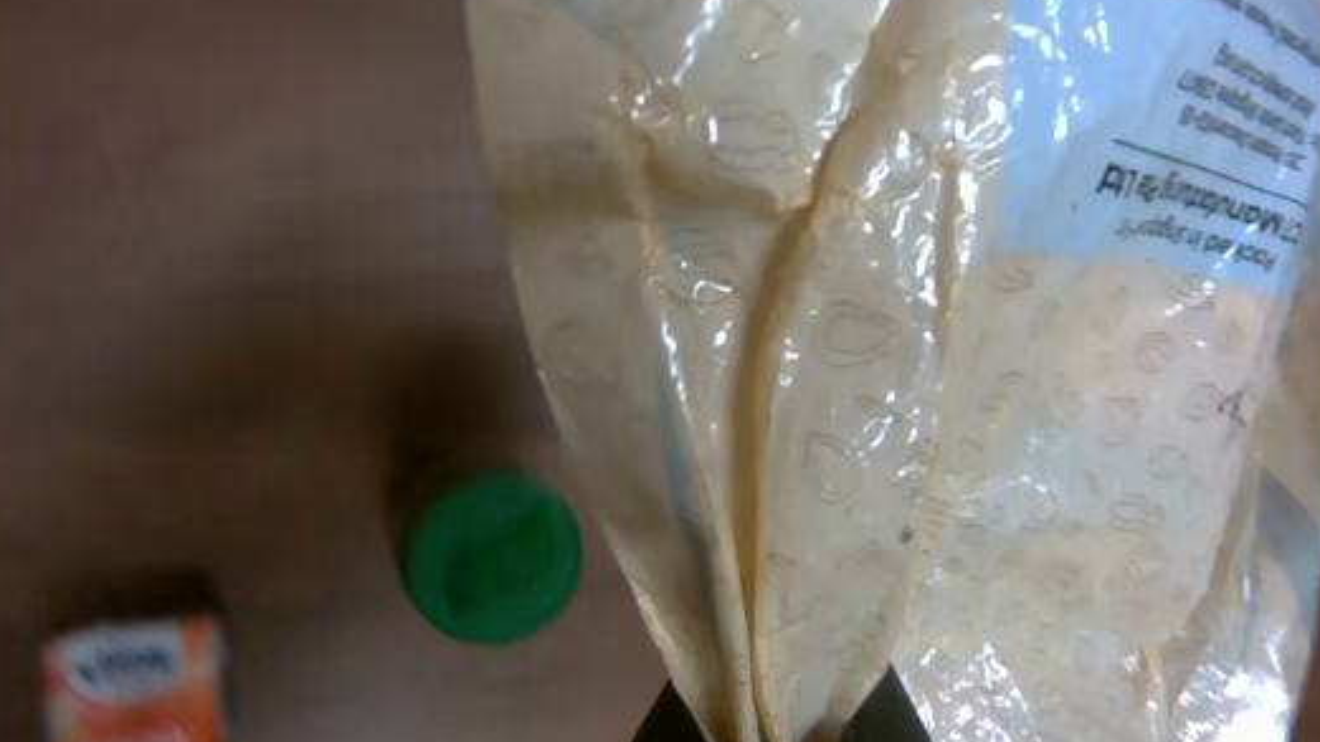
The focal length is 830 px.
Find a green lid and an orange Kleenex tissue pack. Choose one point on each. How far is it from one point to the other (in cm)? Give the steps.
Green lid: at (495, 538), depth ≈ 31.6 cm
Orange Kleenex tissue pack: at (127, 672), depth ≈ 30.9 cm
Difference in the image plane ≈ 14.7 cm
Depth difference = 31.6 - 30.9 = 0.7 cm
Distance = sqrt(difference in the image plane^2 + depth difference^2) = sqrt(14.7^2 + 0.7^2) = 14.7 cm
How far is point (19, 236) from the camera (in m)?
0.32
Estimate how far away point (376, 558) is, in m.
0.37
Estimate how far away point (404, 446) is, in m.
0.38
